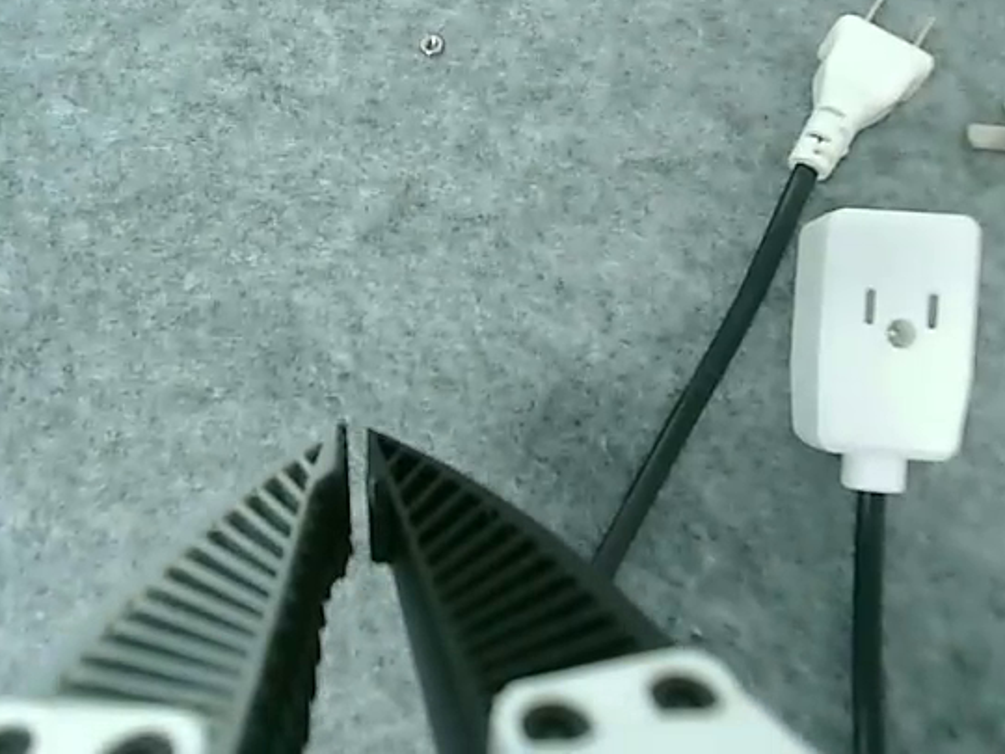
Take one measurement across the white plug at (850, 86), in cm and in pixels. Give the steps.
Physical size ≈ 1.9 cm
Opposite edges: (820, 66), (891, 113)
Apparent size = √((891 − 820)² + (113 − 66)²) = 85 px
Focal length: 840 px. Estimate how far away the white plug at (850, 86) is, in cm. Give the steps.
Distance from the camera = focal length × physical size ÷ apparent size = 840 × 1.9 ÷ 85 = 18.8 cm
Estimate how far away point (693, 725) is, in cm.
7.0
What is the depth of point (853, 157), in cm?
19.8
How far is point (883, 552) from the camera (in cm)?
17.6
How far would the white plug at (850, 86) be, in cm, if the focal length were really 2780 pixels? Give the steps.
Distance from the camera = focal length × physical size ÷ apparent size = 2780 × 1.9 ÷ 85 = 62.1 cm
